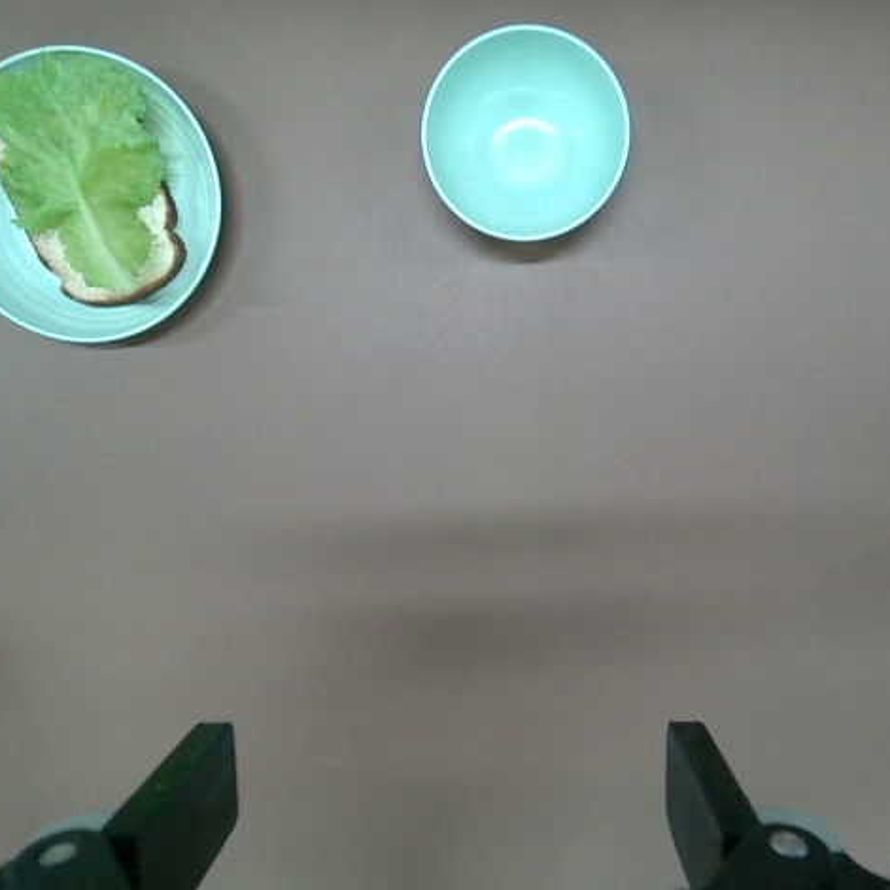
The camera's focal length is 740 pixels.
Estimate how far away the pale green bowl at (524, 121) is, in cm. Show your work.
Real size ≈ 13.6 cm
Edge pixels: (422, 133), (628, 133)
Size in pixels = 628 − 422 = 206 px
Depth = focal length × real size / size in pixels = 740 × 13.6 / 206 = 48.9 cm
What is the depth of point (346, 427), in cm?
54.9
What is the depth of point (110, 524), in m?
0.560
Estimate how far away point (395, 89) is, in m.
0.518
